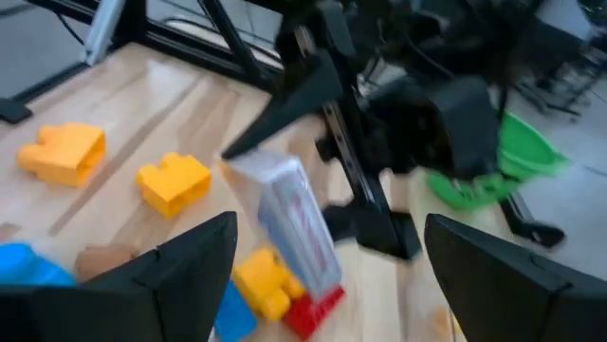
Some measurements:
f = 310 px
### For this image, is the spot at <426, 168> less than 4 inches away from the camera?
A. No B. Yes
A. No

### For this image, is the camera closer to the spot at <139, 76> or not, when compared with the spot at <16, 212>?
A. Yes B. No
B. No

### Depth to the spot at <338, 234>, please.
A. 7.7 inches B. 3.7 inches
A. 7.7 inches

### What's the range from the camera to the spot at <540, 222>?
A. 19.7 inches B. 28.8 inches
A. 19.7 inches

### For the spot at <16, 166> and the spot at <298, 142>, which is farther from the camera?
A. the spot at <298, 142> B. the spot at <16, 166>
A. the spot at <298, 142>

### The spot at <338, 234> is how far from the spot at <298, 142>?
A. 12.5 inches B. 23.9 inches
A. 12.5 inches

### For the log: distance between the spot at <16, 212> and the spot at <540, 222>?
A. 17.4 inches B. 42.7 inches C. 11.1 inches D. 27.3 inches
D. 27.3 inches

